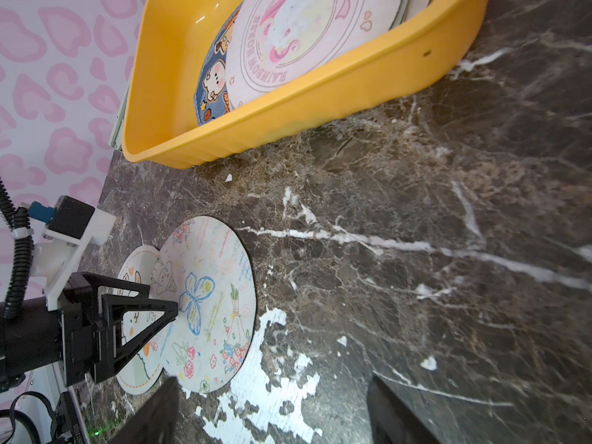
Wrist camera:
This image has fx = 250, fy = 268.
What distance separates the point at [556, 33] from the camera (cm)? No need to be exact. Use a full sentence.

From the viewpoint of this photo, the point at [556, 33] is 15cm away.

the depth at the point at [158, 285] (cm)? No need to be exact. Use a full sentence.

The estimated depth of the point at [158, 285] from the camera is 30cm.

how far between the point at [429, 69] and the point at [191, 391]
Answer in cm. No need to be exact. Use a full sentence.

The distance from the point at [429, 69] to the point at [191, 391] is 32cm.

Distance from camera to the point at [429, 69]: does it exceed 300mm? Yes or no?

No

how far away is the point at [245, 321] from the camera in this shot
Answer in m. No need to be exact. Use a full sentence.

Measured from the camera, the point at [245, 321] is 0.23m away.

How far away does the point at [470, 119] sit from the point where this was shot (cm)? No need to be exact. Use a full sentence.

From the lens, the point at [470, 119] is about 17cm away.

